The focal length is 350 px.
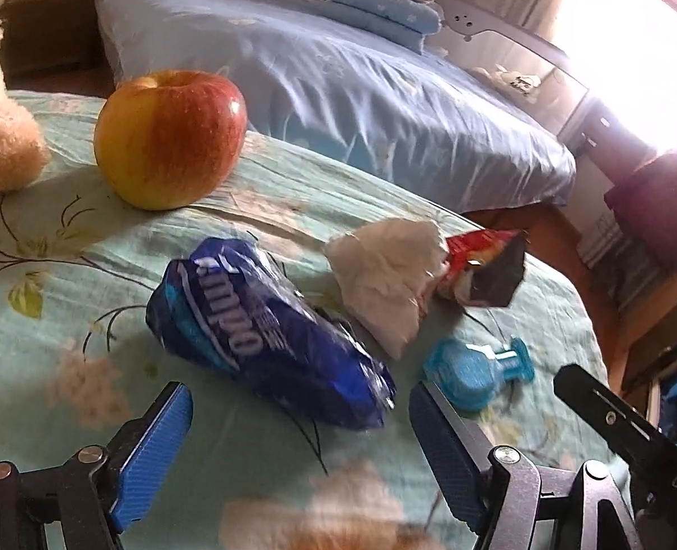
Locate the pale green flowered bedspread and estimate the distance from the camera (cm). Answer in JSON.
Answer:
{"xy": [5, 375], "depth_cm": 9.3}

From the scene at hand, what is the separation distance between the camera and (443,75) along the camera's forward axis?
3.652 feet

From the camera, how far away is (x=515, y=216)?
1.223 m

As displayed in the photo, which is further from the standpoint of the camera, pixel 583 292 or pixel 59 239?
pixel 583 292

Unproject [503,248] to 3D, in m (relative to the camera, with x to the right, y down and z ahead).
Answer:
(0.103, -0.018, 0.200)

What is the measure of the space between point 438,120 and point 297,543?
0.558 m

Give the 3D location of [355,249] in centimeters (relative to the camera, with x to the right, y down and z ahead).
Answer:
(0.8, -1.3, 17.6)

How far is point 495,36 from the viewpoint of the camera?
152.8cm

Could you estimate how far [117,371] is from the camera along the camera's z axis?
0.122 m

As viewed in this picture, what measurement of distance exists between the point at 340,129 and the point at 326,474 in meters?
0.348

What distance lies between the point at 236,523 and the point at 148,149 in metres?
0.174

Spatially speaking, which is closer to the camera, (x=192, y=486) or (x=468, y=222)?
(x=192, y=486)

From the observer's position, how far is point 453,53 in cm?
178.4

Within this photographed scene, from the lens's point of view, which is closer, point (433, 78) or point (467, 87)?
point (433, 78)

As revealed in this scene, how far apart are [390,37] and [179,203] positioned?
161.9cm

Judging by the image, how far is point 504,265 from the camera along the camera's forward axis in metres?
0.201

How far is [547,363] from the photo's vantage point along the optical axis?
0.796 ft

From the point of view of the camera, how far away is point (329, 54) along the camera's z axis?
384mm
